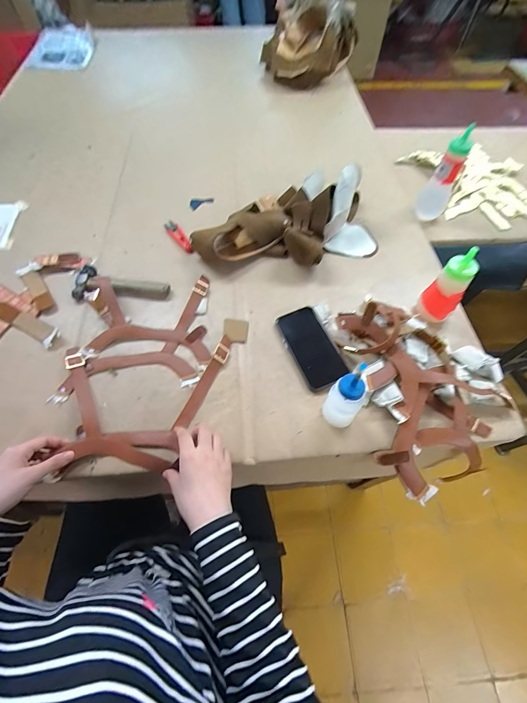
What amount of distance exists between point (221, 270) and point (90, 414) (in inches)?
14.12

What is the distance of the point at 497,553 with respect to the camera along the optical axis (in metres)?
1.07

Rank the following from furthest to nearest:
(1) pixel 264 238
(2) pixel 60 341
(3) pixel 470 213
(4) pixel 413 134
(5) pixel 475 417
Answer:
(4) pixel 413 134, (3) pixel 470 213, (1) pixel 264 238, (2) pixel 60 341, (5) pixel 475 417

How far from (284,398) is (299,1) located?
4.020 ft

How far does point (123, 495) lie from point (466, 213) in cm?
99.7

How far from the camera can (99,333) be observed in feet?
1.92

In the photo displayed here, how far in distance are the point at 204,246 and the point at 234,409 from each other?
312 mm

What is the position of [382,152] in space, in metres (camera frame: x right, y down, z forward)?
(0.334, -0.559, 0.888)

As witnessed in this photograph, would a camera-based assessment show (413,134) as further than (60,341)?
Yes

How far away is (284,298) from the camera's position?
0.62 metres

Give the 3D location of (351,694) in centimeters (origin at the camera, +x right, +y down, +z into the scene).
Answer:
(24.7, 95.8, 88.3)

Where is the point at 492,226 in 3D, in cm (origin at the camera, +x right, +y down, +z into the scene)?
(55.9, -30.6, 77.3)

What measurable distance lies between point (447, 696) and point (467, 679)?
0.248 feet

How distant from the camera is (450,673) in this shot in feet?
2.92

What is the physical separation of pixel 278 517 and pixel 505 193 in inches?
45.18

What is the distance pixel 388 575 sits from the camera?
0.99 meters

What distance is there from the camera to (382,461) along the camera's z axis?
474 mm

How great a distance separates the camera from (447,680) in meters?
0.89

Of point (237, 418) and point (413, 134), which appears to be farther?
point (413, 134)

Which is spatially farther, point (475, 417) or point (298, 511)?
point (298, 511)

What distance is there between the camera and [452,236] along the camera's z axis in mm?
763

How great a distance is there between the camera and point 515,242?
0.76 meters

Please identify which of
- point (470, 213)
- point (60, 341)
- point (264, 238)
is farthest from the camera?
point (470, 213)
